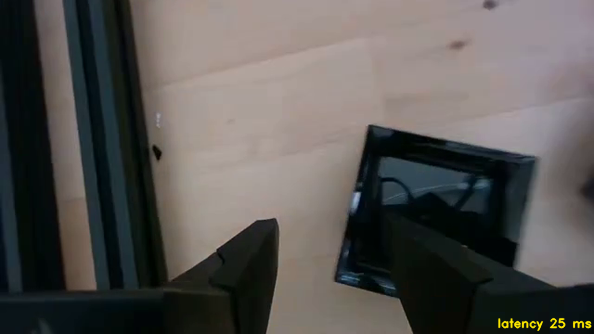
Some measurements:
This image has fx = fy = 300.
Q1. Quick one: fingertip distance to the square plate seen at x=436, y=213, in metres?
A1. 0.050 meters

